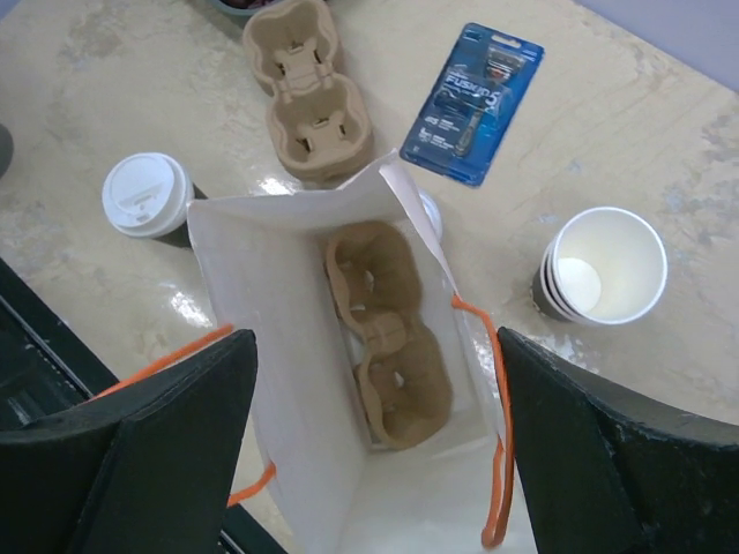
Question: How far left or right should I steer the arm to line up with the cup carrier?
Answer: 0.4 in right

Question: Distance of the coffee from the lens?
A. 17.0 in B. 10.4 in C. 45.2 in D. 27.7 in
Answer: A

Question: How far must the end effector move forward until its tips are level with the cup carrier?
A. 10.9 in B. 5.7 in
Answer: B

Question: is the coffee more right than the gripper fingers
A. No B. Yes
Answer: A

